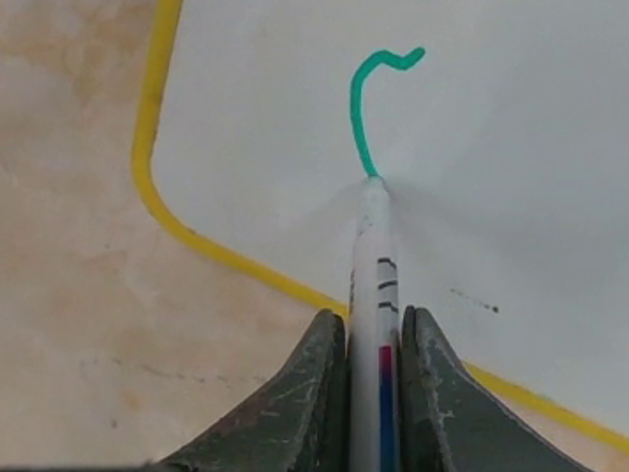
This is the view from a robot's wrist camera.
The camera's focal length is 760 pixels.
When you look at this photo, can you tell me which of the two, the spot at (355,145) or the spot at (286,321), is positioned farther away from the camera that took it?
the spot at (286,321)
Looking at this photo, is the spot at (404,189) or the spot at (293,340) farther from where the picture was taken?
the spot at (293,340)
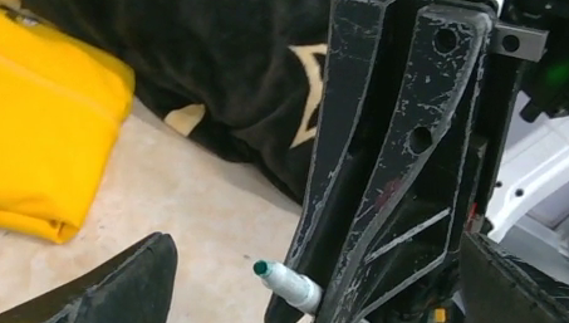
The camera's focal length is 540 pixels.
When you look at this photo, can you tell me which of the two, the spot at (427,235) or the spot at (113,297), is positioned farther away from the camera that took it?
the spot at (427,235)
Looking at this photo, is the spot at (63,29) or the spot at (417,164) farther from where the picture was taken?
the spot at (63,29)
